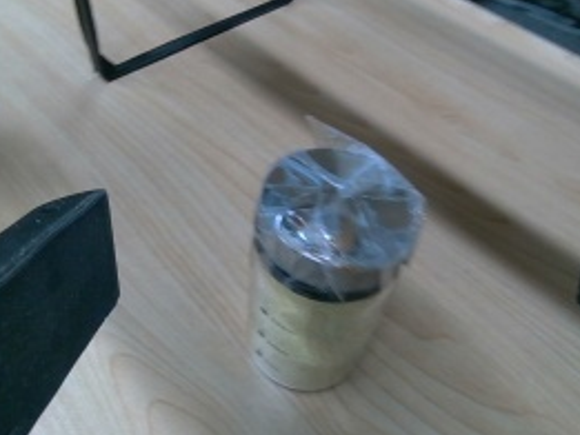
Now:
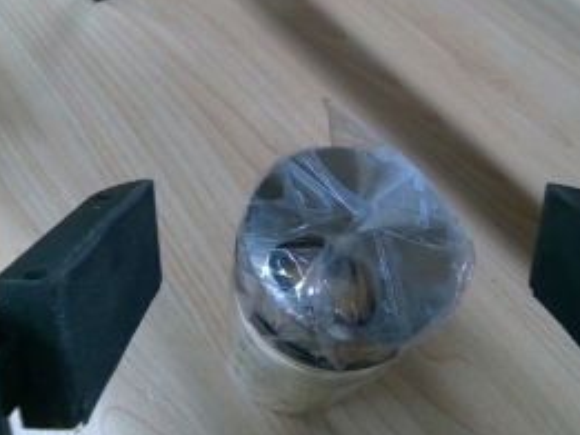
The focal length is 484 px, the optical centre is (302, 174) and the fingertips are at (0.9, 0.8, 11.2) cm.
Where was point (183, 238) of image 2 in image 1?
[201, 261]
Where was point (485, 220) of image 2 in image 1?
[451, 224]
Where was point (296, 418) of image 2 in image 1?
[312, 394]
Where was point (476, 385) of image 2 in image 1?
[462, 356]
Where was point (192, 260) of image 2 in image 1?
[210, 277]
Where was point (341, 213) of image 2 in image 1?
[328, 188]
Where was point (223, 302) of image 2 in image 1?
[240, 307]
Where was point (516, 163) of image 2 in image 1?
[473, 177]
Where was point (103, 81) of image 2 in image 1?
[120, 143]
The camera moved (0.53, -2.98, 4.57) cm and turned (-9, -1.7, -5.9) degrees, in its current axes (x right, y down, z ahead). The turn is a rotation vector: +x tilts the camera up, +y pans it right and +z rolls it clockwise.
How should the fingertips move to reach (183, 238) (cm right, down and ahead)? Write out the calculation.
Match in image 1: (201, 261)
Lens distortion: small
Corrected for the turn = (201, 261) rotated by (9, 1.7, 5.9) degrees = (213, 174)
Parallax in y = 174 - 238 = -64 px
Pixels from centre = 174 - 174 = 0 px
Depth = (focal length · move down - pixels from centre · move ahead) / parallax = (484 · (-2.98) - 0 · 4.57) / (-64) = (-1442.32 - 0) / (-64) = -1442.32 / (-64) = 22.5 cm
Right of the camera = (x - centre x) · depth / focal length = (183 - 302) · 22.5 / 484 = -5.5 cm
Down from the camera = (y - centre y) · depth / focal length = (238 - 174) · 22.5 / 484 = 3.0 cm
From the fingertips = (right, down, depth) - fingertips = (-5.5, 3.0, 22.5) - (0.9, 0.8, 11.2) = (-6.4, 2.2, 11.3) cm
Between the fingers? no
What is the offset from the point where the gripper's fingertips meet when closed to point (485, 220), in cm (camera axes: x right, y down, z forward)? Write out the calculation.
Match in image 1: (451, 224)
Lens distortion: small
Corrected for the turn = (451, 224) rotated by (9, 1.7, 5.9) degrees = (464, 164)
Parallax in y = 164 - 220 = -56 px
Pixels from centre = 164 - 174 = -10 px
Depth = (focal length · move down - pixels from centre · move ahead) / parallax = (484 · (-2.98) - (-10) · 4.57) / (-56) = (-1442.32 - (-45.7)) / (-56) = -1396.62 / (-56) = 24.9 cm
Right of the camera = (x - centre x) · depth / focal length = (485 - 302) · 24.9 / 484 = 9.4 cm
Down from the camera = (y - centre y) · depth / focal length = (220 - 174) · 24.9 / 484 = 2.4 cm
From the fingertips = (right, down, depth) - fingertips = (9.4, 2.4, 24.9) - (0.9, 0.8, 11.2) = (8.5, 1.6, 13.7) cm
Between the fingers? no
